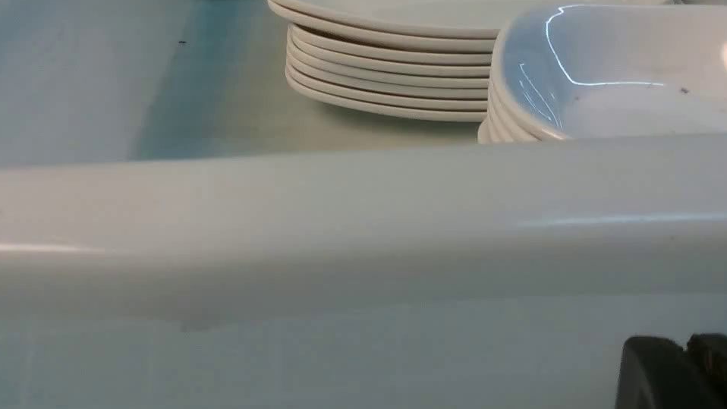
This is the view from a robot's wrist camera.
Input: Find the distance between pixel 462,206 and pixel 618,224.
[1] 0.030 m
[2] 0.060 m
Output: 1
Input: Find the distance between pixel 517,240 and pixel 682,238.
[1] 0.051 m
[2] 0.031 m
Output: 2
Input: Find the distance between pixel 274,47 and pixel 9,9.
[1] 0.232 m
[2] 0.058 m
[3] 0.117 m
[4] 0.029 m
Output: 1
